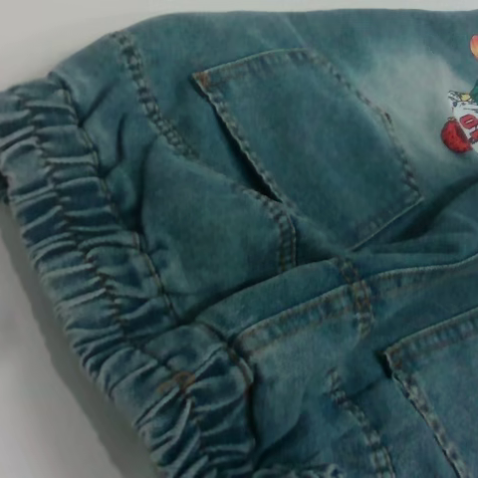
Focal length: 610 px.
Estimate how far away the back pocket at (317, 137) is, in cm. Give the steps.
True size ≈ 12.5 cm
Edge pixels: (261, 54), (379, 230)
Size in pixels = √((379 − 261)² + (230 − 54)²) = 212 px
Depth = focal length × true size / size in pixels = 610 × 12.5 / 212 = 36.0 cm
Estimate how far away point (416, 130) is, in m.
0.416
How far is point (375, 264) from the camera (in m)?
0.292
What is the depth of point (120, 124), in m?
0.287
